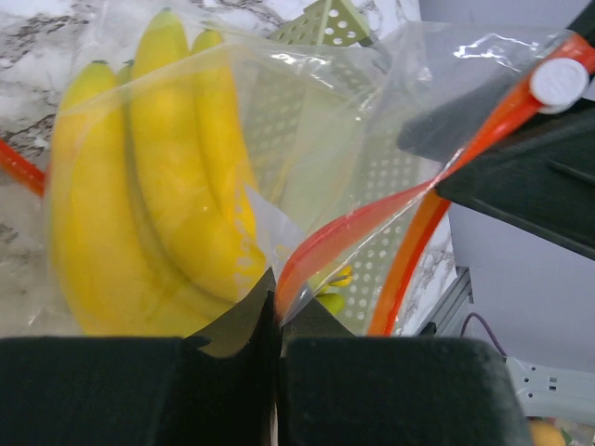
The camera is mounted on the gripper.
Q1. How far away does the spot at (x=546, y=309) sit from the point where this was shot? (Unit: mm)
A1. 728 mm.

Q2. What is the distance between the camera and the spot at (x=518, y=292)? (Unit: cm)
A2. 75.3 cm.

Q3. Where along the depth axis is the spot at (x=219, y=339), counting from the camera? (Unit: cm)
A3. 7.4 cm.

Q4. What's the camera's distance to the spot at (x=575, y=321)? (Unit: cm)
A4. 69.9 cm.

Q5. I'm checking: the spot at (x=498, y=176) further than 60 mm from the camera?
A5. Yes.

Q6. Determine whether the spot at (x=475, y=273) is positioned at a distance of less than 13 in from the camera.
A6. No.

